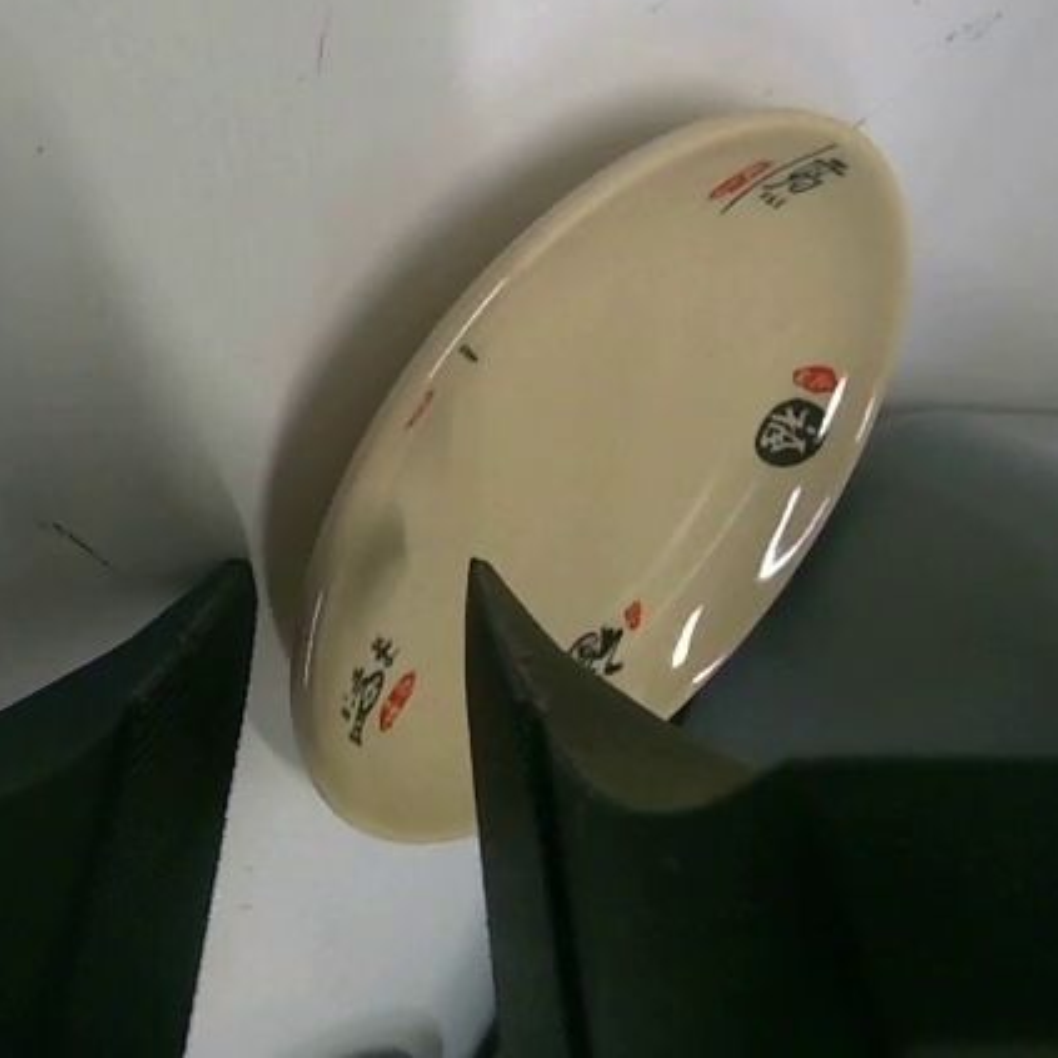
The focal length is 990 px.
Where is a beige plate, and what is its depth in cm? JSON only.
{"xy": [629, 426], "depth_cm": 18.9}
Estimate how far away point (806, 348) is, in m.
0.206
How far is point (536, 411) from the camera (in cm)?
16.8
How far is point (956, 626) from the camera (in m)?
0.217
